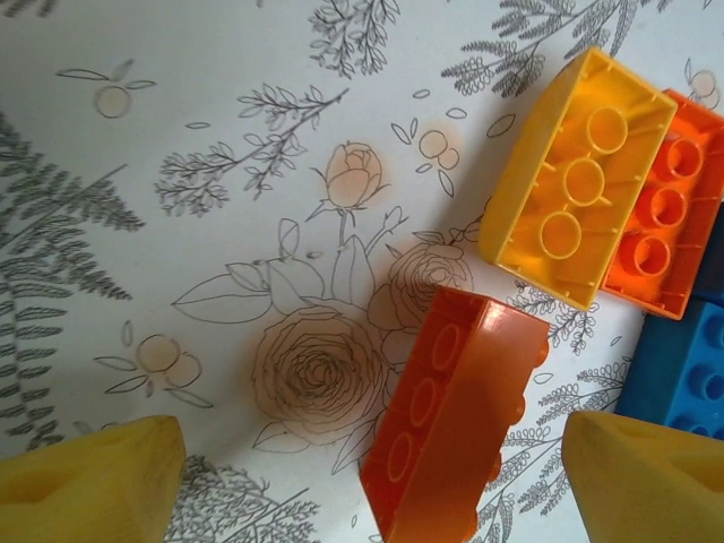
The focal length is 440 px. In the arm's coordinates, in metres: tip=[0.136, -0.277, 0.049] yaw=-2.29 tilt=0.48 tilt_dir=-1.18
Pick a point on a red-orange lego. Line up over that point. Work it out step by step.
Red-orange lego: at (431, 464)
Going straight down, the gripper lands at: (345, 386)
Offset right in the picture ≈ 0.014 m
Offset up in the picture ≈ -0.010 m
Picture right, in the arm's axes = (cos(yaw), sin(yaw)) = (cos(-2.29), sin(-2.29)) = (-0.659, -0.752)
Picture up, in the arm's axes = (-sin(yaw), cos(yaw)) = (0.752, -0.659)
Move = offset right × picture right + offset up × picture up = 0.014 × (-0.659, -0.752) + (-0.010) × (0.752, -0.659) = (-0.017, -0.004) m
Target = tip + move = (0.136, -0.277) + (-0.017, -0.004) = (0.119, -0.281) m
Distance to move = √((-0.017)² + (-0.004)²) = 0.017 m
Lined up already (within 0.02 m)? 0.017 < 0.02, so yes
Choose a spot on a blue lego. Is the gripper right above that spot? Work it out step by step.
Blue lego: at (674, 381)
Going straight down, the gripper lands at: (345, 386)
Offset right in the picture ≈ 0.098 m
Offset up in the picture ≈ -0.002 m
Picture right, in the arm's axes = (cos(yaw), sin(yaw)) = (cos(-2.29), sin(-2.29)) = (-0.659, -0.752)
Picture up, in the arm's axes = (-sin(yaw), cos(yaw)) = (0.752, -0.659)
Move = offset right × picture right + offset up × picture up = 0.098 × (-0.659, -0.752) + (-0.002) × (0.752, -0.659) = (-0.066, -0.072) m
Target = tip + move = (0.136, -0.277) + (-0.066, -0.072) = (0.070, -0.349) m
Distance to move = √((-0.066)² + (-0.072)²) = 0.098 m
Lined up (within 0.02 m)? 0.098 ≥ 0.02, so no
